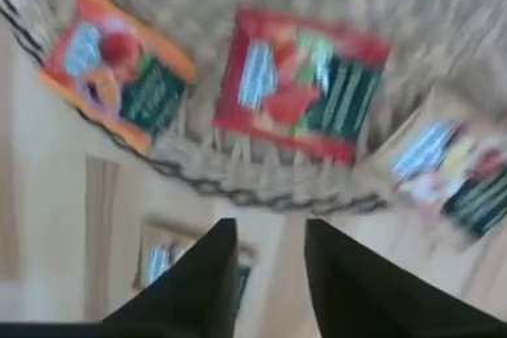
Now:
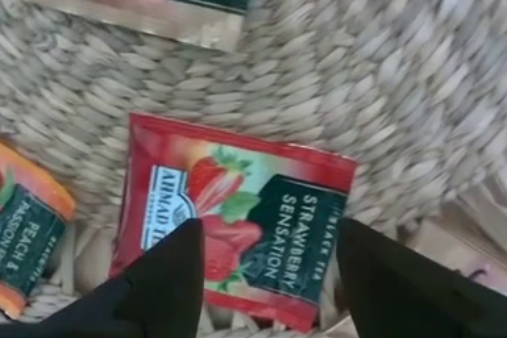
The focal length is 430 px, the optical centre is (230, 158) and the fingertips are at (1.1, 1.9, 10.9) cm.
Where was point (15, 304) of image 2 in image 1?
[143, 144]
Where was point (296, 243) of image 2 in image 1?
[345, 100]
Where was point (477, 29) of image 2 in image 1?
out of view
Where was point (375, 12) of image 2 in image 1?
out of view
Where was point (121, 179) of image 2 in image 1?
[226, 54]
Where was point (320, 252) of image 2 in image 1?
[360, 107]
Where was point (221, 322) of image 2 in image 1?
[287, 161]
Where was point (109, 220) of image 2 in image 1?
[214, 84]
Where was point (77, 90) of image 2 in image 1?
out of view
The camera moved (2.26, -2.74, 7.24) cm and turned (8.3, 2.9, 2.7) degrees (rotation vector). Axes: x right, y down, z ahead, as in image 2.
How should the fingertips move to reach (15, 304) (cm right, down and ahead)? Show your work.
In image 1: (143, 144)
Lens distortion: small
Without the rotation = (143, 144) rotated by (-8.3, -2.9, -2.7) degrees = (120, 211)
Disparity in x = 120 − 15 = 105 px
Pixels from centre = 120 − 230 = -110 px
Depth = (focal length × move right − pixels from centre × move ahead) / disparity = (430 × 2.26 − (-110) × 7.24) / 105 = (971.8 − (-796.4)) / 105 = 1768.2 / 105 = 16.8 cm
Right of the camera ≈ -8.5 cm
Down from the camera ≈ 5.8 cm
Offset = (right, down, depth) − fingertips = (-8.5, 5.8, 16.8) − (1.1, 1.9, 10.9) = (-9.6, 3.9, 5.9) cm
Between the fingers? no
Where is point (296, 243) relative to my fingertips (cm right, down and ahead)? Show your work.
In image 1: (345, 100)
Lens distortion: small
Without the rotation = (345, 100) rotated by (-8.3, -2.9, -2.7) degrees = (320, 158)
Disparity in y = 158 − 243 = -85 px
Pixels from centre = 158 − 158 = 0 px
Depth = (focal length × move down − pixels from centre × move ahead) / disparity = (430 × (-2.74) − 0 × 7.24) / (-85) = (-1178.2 − 0) / (-85) = -1178.2 / (-85) = 13.9 cm
Right of the camera = (x − centre x) × depth / focal length = (296 − 230) × 13.9 / 430 = 2.1 cm
Down from the camera = (y − centre y) × depth / focal length = (243 − 158) × 13.9 / 430 = 2.7 cm
Offset = (right, down, depth) − fingertips = (2.1, 2.7, 13.9) − (1.1, 1.9, 10.9) = (1.0, 0.8, 3.0) cm
Between the fingers? no
